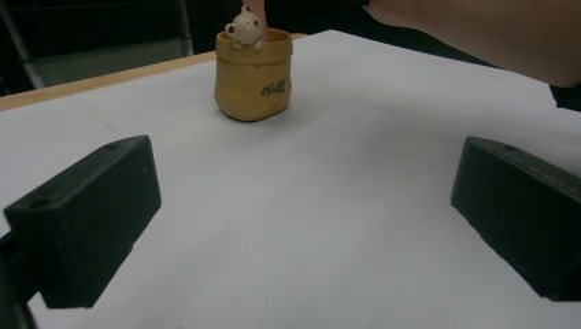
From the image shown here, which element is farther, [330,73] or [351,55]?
[351,55]

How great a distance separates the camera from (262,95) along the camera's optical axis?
296 millimetres

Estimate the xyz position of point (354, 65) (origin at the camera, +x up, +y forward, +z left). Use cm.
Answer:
(16.4, 48.6, -10.3)

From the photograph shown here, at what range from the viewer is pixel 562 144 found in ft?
1.012

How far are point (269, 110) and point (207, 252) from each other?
17.5cm

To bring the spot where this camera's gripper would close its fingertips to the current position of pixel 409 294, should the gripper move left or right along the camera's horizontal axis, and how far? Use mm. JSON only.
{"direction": "right", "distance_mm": 60}

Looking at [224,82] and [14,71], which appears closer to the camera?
[224,82]

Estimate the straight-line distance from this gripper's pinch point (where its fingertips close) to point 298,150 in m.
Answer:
0.166

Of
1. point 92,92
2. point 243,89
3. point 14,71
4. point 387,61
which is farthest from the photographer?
point 14,71

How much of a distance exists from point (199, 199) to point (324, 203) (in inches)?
3.57

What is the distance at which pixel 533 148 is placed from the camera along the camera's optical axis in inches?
11.73

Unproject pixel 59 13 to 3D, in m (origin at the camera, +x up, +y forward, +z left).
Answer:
(0.675, 1.312, 1.028)

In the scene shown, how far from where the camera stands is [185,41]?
1737mm

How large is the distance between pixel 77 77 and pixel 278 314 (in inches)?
69.37

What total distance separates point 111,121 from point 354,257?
0.270 m

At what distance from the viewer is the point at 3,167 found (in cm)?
23.2

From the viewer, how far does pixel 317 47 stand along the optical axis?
561 millimetres

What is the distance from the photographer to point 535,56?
8.73 inches

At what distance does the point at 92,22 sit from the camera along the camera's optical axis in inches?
55.74

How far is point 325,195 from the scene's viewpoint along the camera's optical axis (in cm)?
22.6

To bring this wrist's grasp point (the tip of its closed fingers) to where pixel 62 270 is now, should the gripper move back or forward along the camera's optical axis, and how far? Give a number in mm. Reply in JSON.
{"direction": "back", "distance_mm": 52}

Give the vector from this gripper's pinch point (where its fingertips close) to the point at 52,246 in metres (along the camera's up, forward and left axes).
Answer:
(-0.020, -0.053, 0.049)

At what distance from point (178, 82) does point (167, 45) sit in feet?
5.098

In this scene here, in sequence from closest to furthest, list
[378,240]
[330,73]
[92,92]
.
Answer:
[378,240] < [92,92] < [330,73]

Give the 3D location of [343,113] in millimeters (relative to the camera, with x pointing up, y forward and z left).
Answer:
(59, 339, -59)

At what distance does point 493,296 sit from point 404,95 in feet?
0.939

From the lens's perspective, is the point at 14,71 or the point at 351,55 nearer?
the point at 351,55
